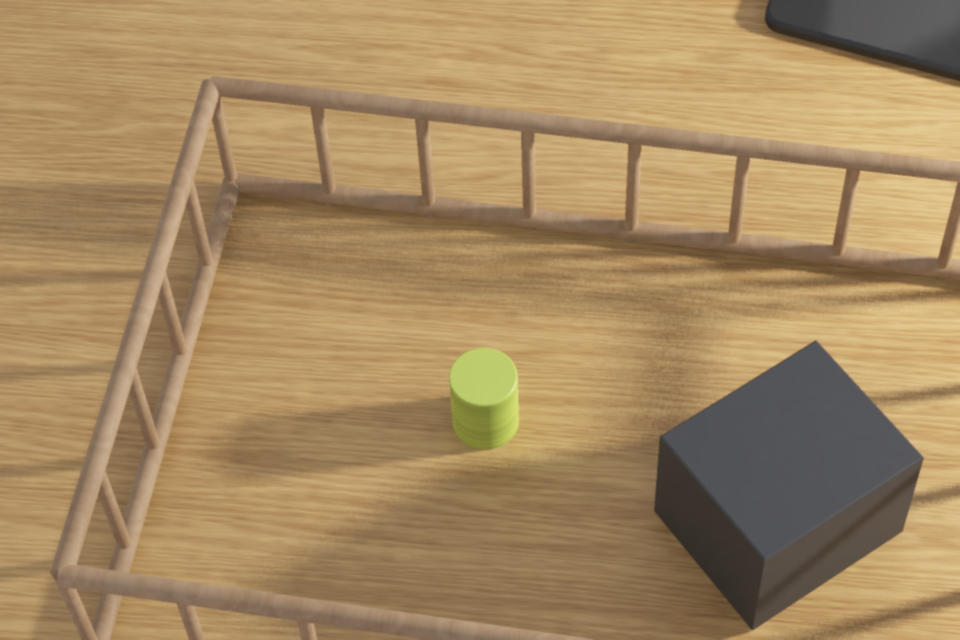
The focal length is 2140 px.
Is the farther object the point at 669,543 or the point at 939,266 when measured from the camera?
the point at 939,266

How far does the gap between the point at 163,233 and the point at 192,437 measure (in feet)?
0.323

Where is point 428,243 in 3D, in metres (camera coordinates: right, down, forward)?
(-0.024, -0.036, 1.011)

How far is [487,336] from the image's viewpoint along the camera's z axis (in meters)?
0.981

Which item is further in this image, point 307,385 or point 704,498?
point 307,385

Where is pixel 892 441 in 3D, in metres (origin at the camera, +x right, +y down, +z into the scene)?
(0.167, 0.049, 0.869)

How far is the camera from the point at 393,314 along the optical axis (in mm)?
989

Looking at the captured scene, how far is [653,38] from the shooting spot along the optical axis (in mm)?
1075

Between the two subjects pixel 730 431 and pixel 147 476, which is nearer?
pixel 730 431

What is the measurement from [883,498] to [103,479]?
316 mm

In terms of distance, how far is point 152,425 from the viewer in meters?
0.928

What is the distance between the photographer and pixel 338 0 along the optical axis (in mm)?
1095

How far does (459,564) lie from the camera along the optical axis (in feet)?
3.013

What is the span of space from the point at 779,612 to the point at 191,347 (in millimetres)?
289

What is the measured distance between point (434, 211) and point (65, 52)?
0.714ft

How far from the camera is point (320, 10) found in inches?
42.99

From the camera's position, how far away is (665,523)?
0.923 metres
